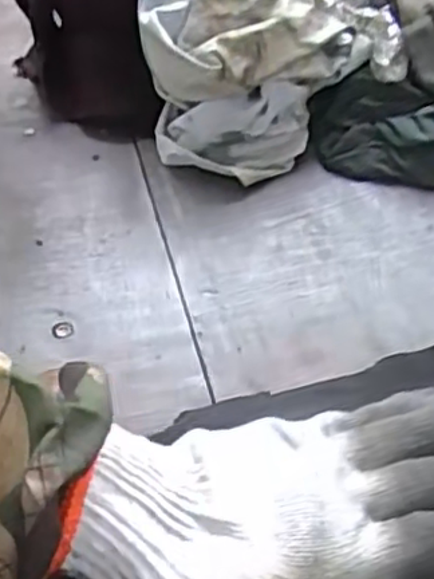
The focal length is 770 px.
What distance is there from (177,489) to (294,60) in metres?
0.323

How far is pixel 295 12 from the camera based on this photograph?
20.65 inches

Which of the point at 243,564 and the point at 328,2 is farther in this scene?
the point at 328,2

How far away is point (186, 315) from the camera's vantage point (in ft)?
1.417

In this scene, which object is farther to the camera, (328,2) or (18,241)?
(328,2)

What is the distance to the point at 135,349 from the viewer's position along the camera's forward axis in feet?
1.358

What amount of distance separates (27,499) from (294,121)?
0.340m

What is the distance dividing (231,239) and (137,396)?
12.6cm

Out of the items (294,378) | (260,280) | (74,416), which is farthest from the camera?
(260,280)

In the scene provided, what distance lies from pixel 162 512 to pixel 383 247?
23.4cm

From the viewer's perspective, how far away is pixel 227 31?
0.510 meters

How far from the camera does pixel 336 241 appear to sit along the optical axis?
464 mm

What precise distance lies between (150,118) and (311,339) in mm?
227

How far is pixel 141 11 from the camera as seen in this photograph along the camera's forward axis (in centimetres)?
53.3

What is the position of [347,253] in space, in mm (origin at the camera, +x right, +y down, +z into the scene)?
(77, -21, 453)

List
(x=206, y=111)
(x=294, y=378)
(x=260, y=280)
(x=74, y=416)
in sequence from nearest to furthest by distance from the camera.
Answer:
(x=74, y=416)
(x=294, y=378)
(x=260, y=280)
(x=206, y=111)

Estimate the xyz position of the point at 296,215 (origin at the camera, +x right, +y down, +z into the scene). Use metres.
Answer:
(0.050, -0.046, 0.480)

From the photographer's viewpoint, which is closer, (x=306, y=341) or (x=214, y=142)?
(x=306, y=341)

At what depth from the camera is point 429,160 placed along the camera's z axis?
491 millimetres

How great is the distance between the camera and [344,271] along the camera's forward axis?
17.42 inches

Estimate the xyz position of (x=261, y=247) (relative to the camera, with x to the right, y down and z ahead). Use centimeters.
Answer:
(2.7, -2.5, 46.3)

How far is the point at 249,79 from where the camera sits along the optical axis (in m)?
0.503

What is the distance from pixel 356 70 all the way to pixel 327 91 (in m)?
0.026
